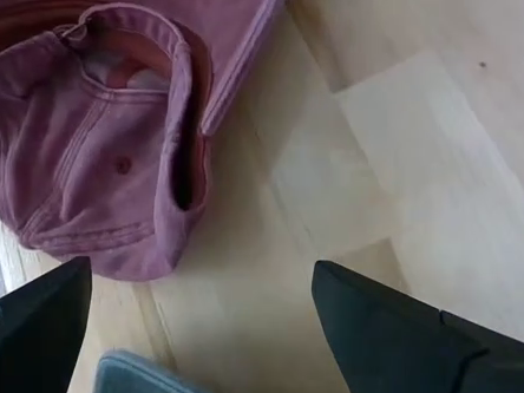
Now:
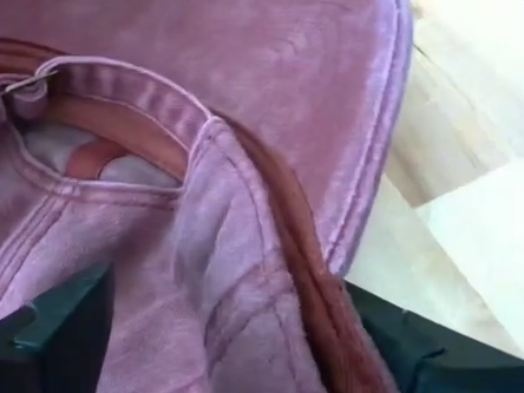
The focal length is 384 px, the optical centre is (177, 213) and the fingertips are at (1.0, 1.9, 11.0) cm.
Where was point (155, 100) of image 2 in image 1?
[155, 29]
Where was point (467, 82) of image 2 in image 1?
out of view
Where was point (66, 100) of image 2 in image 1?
[105, 33]
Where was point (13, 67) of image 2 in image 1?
[70, 16]
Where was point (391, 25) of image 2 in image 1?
out of view
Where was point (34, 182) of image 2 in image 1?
[89, 92]
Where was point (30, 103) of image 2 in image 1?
[78, 41]
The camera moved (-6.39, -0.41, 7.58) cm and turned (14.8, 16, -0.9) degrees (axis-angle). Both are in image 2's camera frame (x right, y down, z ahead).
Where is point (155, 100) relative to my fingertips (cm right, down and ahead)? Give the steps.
Match in image 1: (155, 29)
Lens distortion: small
Without the rotation = (155, 29) rotated by (-14.8, -16, 0.9) degrees = (51, 133)
Disparity in x = 51 - 155 = -104 px
Pixels from centre = 51 - 177 = -126 px
Depth = (focal length * move right - pixels from centre * move ahead) / disparity = (384 * (-6.39) - (-126) * 7.58) / (-104) = (-2453.76 - (-955.08)) / (-104) = -1498.68 / (-104) = 14.4 cm
Right of the camera = (x - centre x) * depth / focal length = (155 - 177) * 14.4 / 384 = -0.8 cm
Down from the camera = (y - centre y) * depth / focal length = (100 - 213) * 14.4 / 384 = -4.2 cm
From the fingertips = (right, down, depth) - fingertips = (-0.8, -4.2, 14.4) - (1.0, 1.9, 11.0) = (-1.8, -6.1, 3.4) cm
Would the fingertips close on that exact spot? no
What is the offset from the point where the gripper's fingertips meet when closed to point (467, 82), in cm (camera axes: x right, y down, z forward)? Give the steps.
Match in image 1: out of view, so can't triangulate
Depth ~ 15.5 cm
Right of the camera ~ 11.9 cm
Down from the camera ~ -5.4 cm
From the fingertips = (right, down, depth) - fingertips = (11.9, -5.4, 15.5) - (1.0, 1.9, 11.0) = (10.9, -7.3, 4.5) cm
Would the fingertips close on that exact spot? no
